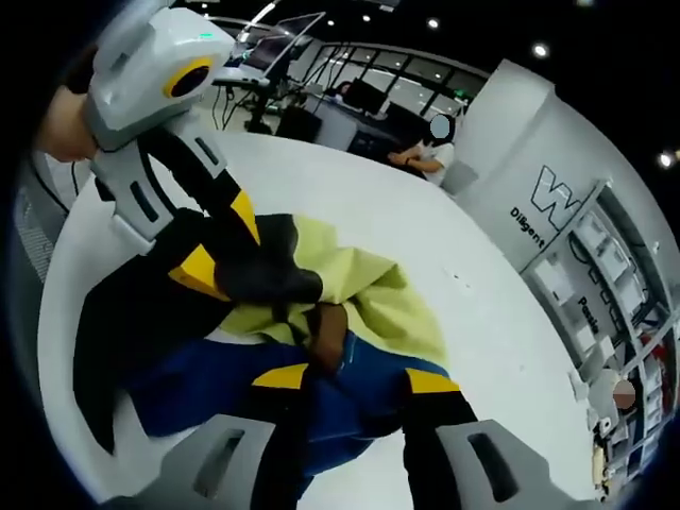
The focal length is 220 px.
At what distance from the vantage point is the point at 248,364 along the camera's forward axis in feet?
0.40

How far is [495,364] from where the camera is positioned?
0.880ft

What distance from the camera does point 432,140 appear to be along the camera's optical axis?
167.9cm

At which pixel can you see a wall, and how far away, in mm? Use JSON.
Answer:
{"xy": [531, 159], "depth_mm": 1652}

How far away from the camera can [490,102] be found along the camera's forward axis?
1613 mm

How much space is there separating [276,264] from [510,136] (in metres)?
2.57

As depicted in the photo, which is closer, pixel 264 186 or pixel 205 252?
pixel 205 252

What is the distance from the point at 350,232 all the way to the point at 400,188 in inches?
14.48

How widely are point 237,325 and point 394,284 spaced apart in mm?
124

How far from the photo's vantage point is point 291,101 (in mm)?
3421

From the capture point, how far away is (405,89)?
2955 mm

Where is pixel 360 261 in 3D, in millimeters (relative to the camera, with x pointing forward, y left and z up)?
(178, -6, 3)

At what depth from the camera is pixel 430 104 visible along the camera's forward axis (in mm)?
2703

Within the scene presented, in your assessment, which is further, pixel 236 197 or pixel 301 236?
pixel 301 236

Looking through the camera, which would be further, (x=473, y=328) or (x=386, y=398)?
(x=473, y=328)

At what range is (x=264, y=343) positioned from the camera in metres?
0.14

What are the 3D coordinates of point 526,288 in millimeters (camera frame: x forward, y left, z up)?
(685, -682, -91)

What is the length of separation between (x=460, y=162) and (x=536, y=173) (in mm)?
968
